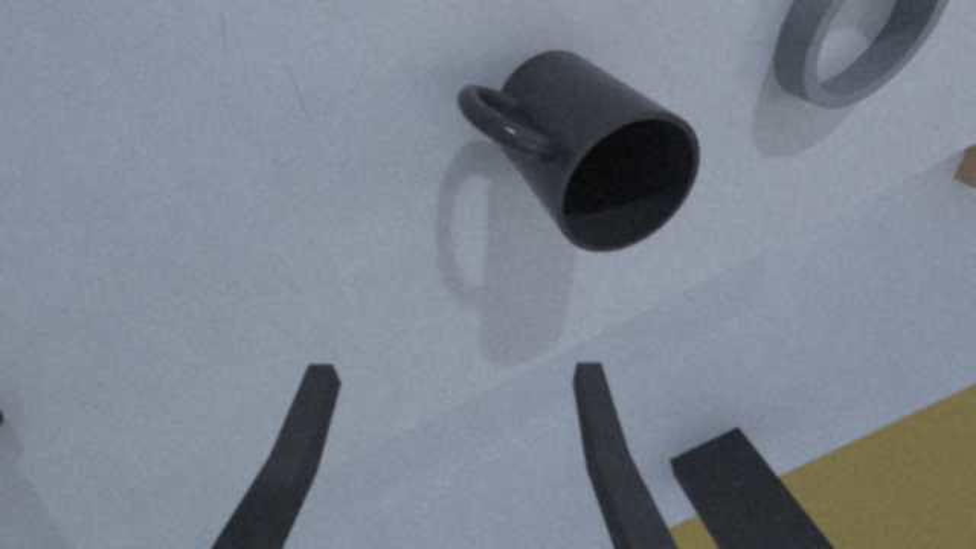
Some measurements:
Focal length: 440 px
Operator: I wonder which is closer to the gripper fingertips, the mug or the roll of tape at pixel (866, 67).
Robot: mug
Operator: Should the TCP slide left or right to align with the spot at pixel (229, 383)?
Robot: left
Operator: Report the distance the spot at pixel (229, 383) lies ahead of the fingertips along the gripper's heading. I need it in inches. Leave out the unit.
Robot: 4.1
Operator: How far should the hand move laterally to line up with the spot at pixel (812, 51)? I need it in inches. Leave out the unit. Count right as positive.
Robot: 7.7
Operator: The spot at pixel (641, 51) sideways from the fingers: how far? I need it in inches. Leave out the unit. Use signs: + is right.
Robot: 3.8
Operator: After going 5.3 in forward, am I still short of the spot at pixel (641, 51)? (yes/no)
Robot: yes
